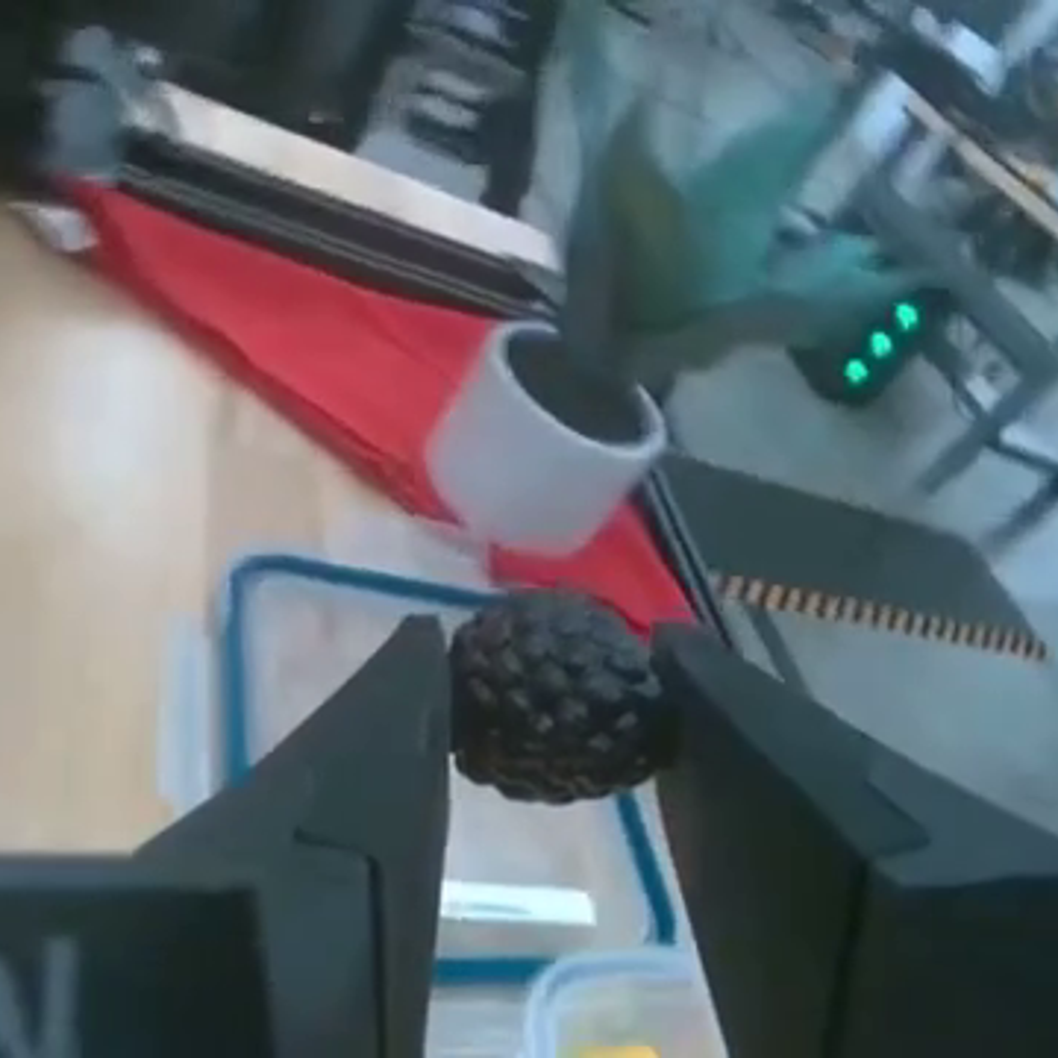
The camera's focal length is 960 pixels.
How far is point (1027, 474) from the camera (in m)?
3.473
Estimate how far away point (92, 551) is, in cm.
35.9
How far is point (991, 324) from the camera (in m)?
2.969
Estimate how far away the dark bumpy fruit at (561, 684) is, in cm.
10.6
